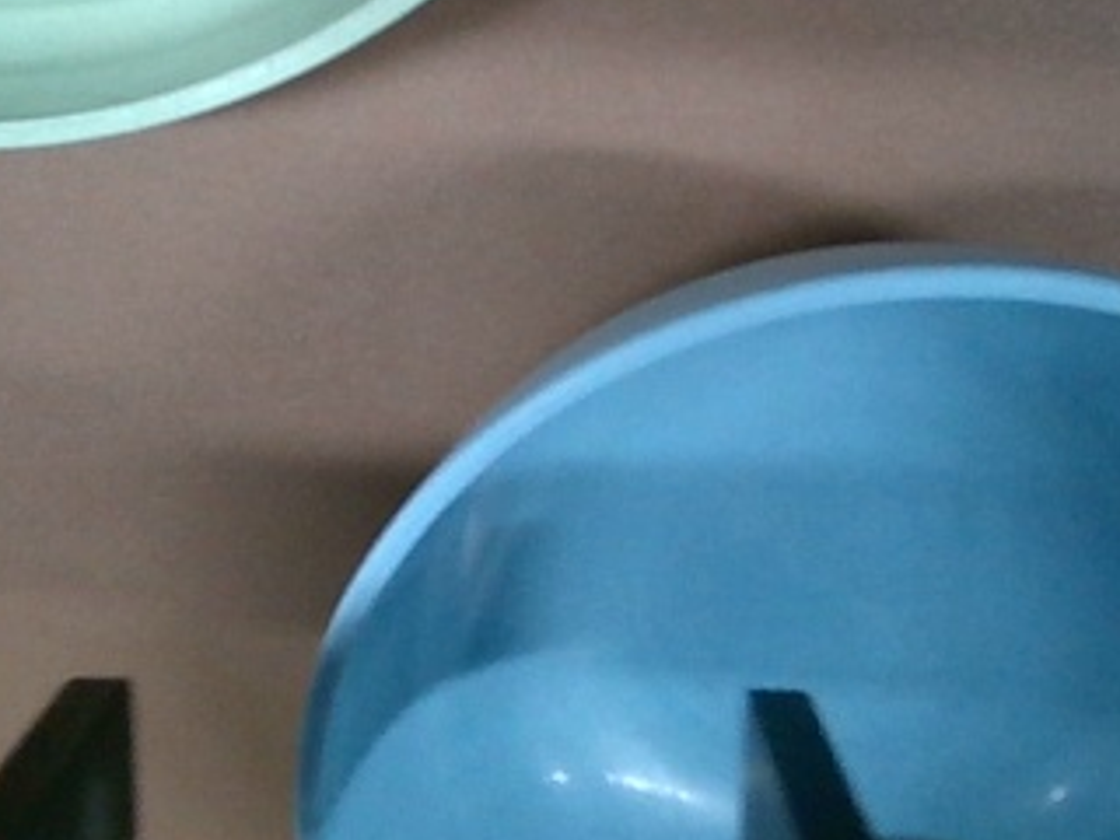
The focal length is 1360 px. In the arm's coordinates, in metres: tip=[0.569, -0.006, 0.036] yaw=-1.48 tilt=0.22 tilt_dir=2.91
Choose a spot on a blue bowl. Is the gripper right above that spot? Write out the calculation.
Blue bowl: at (1037, 540)
Going straight down, the gripper lands at: (453, 699)
Error right in the picture ≈ 0.081 m
Error up in the picture ≈ 0.015 m
Picture right, in the arm's axes = (cos(yaw), sin(yaw)) = (cos(-1.48), sin(-1.48)) = (0.091, -0.996)
Picture up, in the arm's axes = (-sin(yaw), cos(yaw)) = (0.996, 0.091)
Move = error right × picture right + error up × picture up = 0.081 × (0.091, -0.996) + 0.015 × (0.996, 0.091) = (0.022, -0.079) m
Goal = tip + move = (0.569, -0.006) + (0.022, -0.079) = (0.591, -0.085) m
Length of the move = √(0.022² + (-0.079)²) = 0.082 m
Lined up (within 0.02 m)? 0.082 ≥ 0.02, so no
